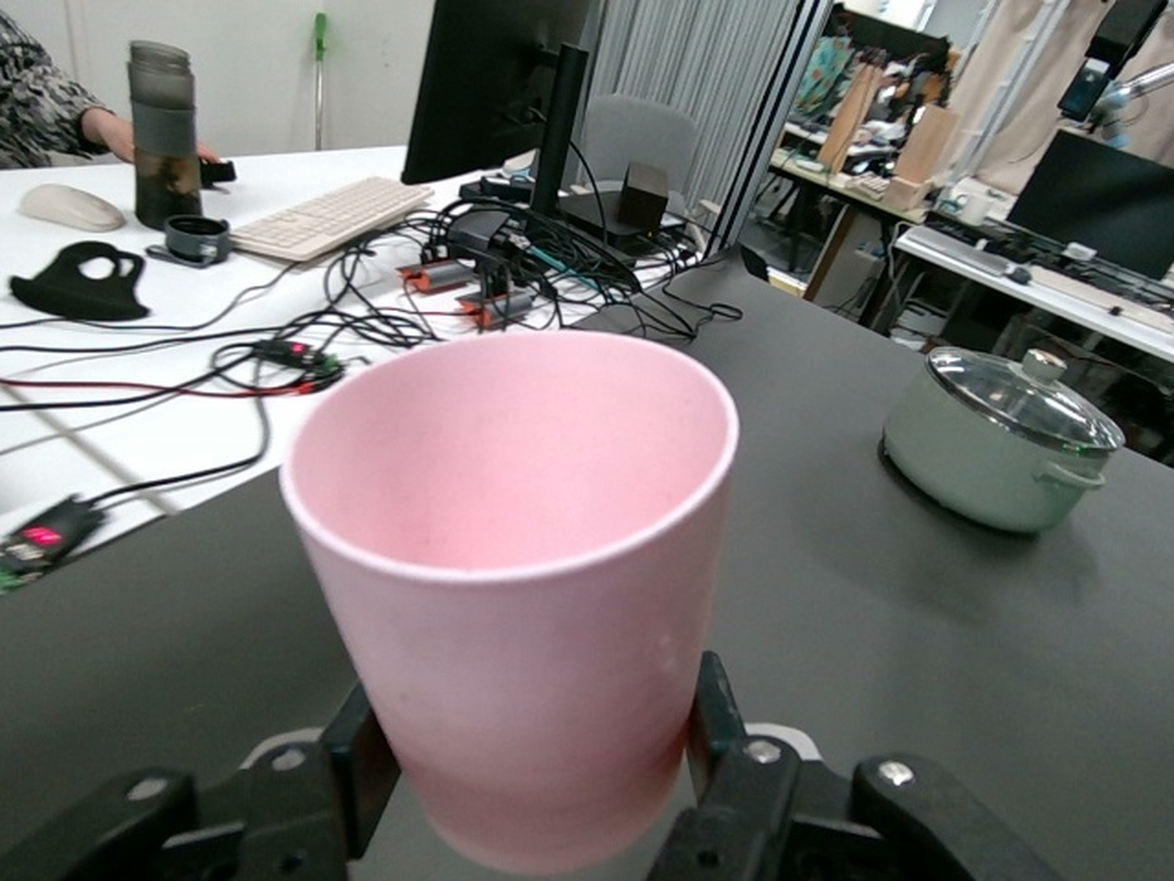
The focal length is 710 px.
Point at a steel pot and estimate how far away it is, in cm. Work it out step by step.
Position in the image: (987, 432)
Edge pixels: (956, 511), (1056, 356)
Size in the image = √((1056 - 956)² + (511 - 356)²) = 184 px
True size ≈ 21.6 cm
Distance from the camera = focal length · true size / size in the image = 710 · 21.6 / 184 = 83.3 cm
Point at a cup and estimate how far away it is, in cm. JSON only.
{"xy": [507, 496], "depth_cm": 15.6}
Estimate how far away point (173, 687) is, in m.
0.432
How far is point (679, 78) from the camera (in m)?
2.363
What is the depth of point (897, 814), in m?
0.098
